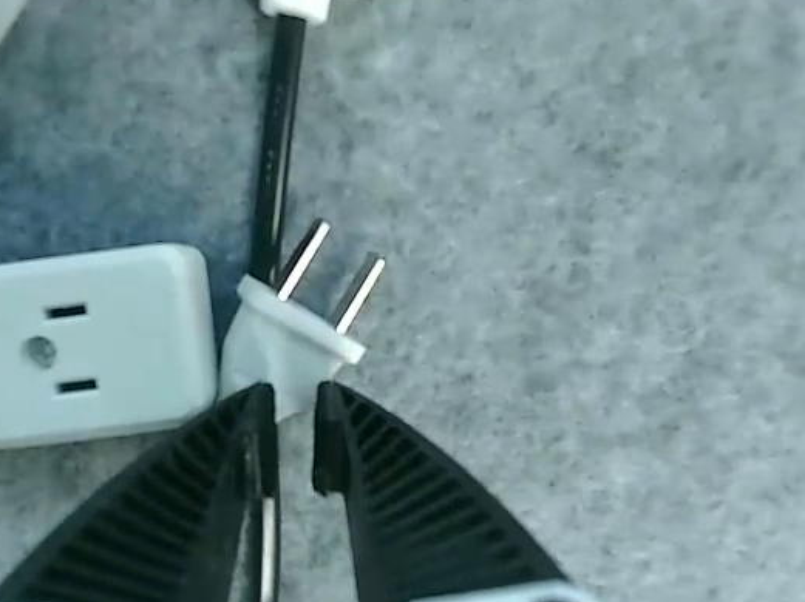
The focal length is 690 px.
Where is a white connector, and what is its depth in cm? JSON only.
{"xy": [74, 348], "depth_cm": 13.6}
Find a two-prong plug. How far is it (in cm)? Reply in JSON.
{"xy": [281, 344], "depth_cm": 13.7}
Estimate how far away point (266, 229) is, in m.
0.146
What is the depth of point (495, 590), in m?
0.080
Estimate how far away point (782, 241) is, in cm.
15.4
